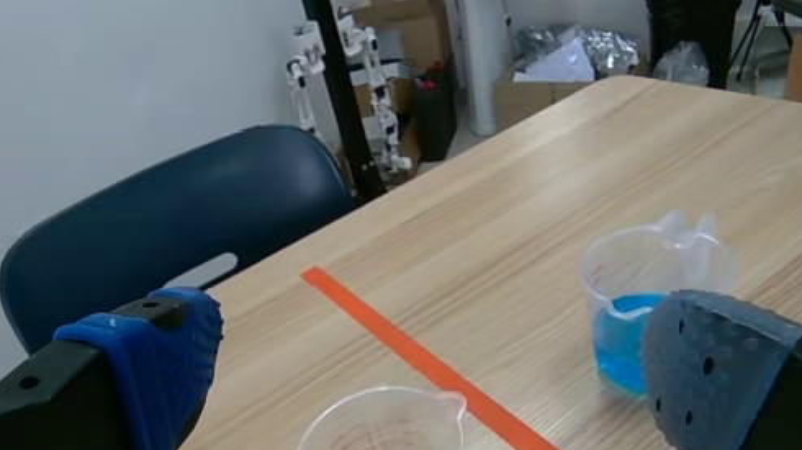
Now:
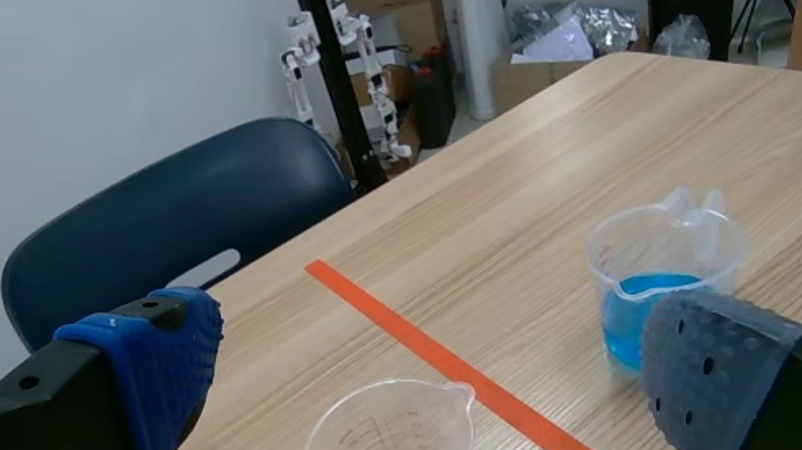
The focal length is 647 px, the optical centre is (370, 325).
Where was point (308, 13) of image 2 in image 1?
[314, 23]
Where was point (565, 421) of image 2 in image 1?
[553, 435]
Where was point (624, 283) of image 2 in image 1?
[616, 302]
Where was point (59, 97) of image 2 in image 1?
[64, 95]
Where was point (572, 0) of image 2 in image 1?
[575, 22]
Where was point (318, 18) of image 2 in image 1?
[324, 29]
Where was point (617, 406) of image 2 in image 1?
[605, 423]
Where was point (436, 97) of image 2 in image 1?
[437, 111]
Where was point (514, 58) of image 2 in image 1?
[517, 76]
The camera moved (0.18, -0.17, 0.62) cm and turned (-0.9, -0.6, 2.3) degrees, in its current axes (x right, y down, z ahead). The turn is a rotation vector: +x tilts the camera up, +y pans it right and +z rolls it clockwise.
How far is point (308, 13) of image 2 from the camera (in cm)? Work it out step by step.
In image 1: (314, 23)
Lens distortion: small
Corrected for the turn = (314, 23) rotated by (0.9, 0.6, -2.3) degrees = (308, 13)
Shift in x = 308 - 308 = 0 px, too small to triangulate
Estimated depth ≈ 183.8 cm
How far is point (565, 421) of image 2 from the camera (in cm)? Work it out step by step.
In image 1: (553, 435)
Lens distortion: small
Corrected for the turn = (553, 435) rotated by (0.9, 0.6, -2.3) degrees = (564, 417)
Shift in y = 417 - 421 = -4 px, too small to triangulate
Estimated depth ≈ 42.6 cm
